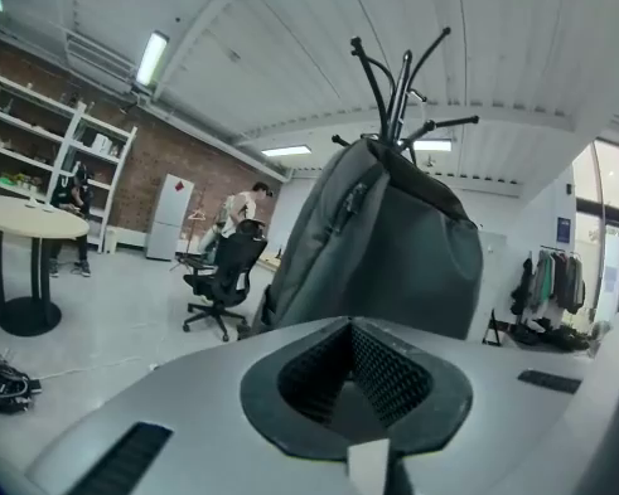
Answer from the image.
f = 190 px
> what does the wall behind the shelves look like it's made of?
it looks like it's made of brick.
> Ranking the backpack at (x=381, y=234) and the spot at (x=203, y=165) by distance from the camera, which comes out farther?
The spot at (x=203, y=165) is the farther one.
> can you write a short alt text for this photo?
a wide-angle view of a bright workspace with a dark bag up close, an office chair and people in the background.
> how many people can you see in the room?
there are two people in the room.
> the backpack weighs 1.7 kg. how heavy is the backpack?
the backpack weighs 1.7 kg.
